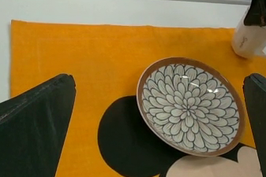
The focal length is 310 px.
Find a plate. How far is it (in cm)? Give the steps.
Pixel: (189, 105)
Edge pixels: (140, 77), (242, 136)
Apparent span = sqrt((242 - 140)**2 + (136 - 77)**2) = 118 px
Actual span ~ 20.4 cm
Distance from the camera = focal length * actual span / apparent span = 310 * 20.4 / 118 = 53.6 cm
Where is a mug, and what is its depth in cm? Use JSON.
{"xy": [254, 40], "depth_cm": 67.7}
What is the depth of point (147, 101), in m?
0.535
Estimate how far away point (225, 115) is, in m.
0.574
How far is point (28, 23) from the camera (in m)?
0.595
